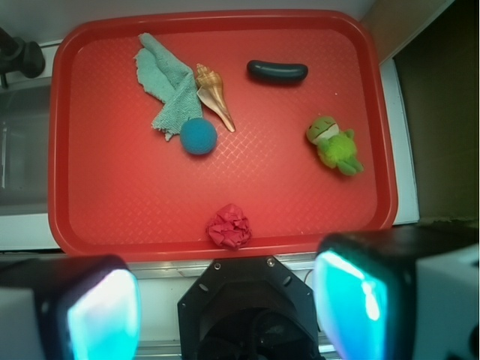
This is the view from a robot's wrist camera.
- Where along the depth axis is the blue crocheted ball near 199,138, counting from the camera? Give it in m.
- 0.263 m
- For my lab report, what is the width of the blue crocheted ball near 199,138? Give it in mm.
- 40 mm
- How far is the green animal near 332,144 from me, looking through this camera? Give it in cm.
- 26.8 cm
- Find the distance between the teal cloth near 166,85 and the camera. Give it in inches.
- 11.5 in
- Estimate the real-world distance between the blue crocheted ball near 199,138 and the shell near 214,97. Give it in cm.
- 5.4 cm
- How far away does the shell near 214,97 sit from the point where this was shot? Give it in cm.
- 27.8 cm
